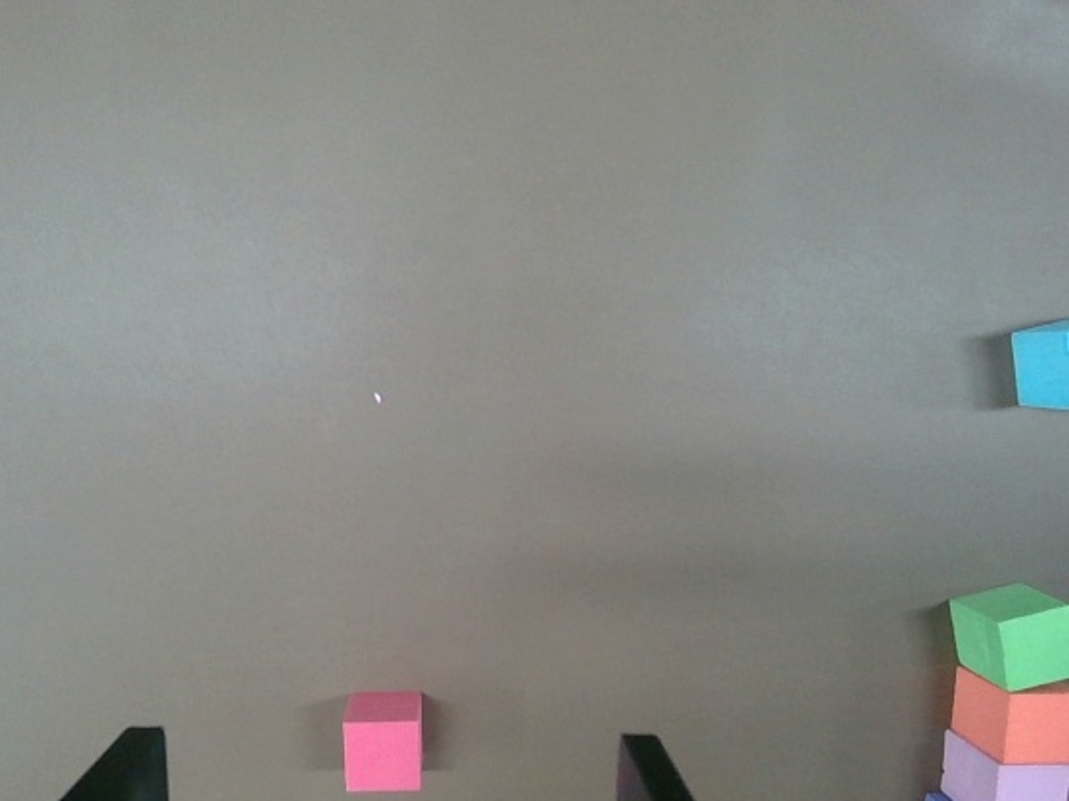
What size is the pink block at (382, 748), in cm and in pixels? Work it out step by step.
True size ~ 7.7 cm
Edges: (382, 693), (382, 790)
Apparent size = 790 - 693 = 97 px
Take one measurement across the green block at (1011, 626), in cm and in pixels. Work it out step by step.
True size ~ 8.6 cm
Edges: (1005, 588), (1023, 689)
Apparent size = sqrt((1023 - 1005)**2 + (689 - 588)**2) = 103 px
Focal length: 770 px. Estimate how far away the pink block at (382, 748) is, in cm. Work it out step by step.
Distance from the camera = focal length * true size / apparent size = 770 * 7.7 / 97 = 61.1 cm
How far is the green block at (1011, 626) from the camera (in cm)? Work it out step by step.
Distance from the camera = focal length * true size / apparent size = 770 * 8.6 / 103 = 64.3 cm
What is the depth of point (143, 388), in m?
0.619
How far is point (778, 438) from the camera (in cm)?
63.5
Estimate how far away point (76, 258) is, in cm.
60.3
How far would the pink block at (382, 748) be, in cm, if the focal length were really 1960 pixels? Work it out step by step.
Distance from the camera = focal length * true size / apparent size = 1960 * 7.7 / 97 = 155.6 cm
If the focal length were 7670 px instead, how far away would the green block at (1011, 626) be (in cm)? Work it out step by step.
Distance from the camera = focal length * true size / apparent size = 7670 * 8.6 / 103 = 640.4 cm
